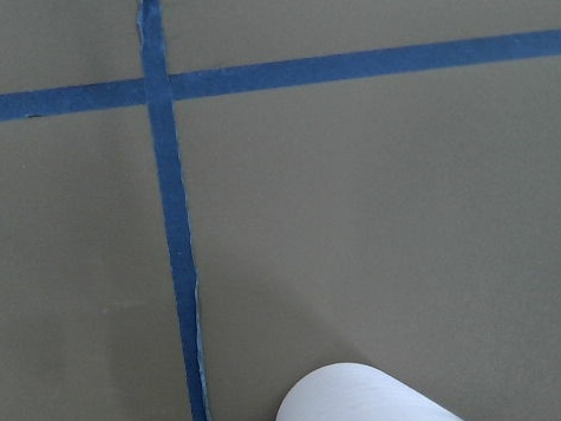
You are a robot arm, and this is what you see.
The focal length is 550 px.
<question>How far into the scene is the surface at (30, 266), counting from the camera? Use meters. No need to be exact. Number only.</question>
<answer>0.21</answer>
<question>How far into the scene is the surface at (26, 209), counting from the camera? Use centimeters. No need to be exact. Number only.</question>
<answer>20</answer>
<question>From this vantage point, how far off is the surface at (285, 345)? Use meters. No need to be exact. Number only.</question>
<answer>0.22</answer>
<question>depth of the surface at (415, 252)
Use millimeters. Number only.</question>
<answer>222</answer>
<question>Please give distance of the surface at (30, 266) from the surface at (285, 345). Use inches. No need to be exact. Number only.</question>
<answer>4</answer>
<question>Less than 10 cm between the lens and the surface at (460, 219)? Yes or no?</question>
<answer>No.</answer>
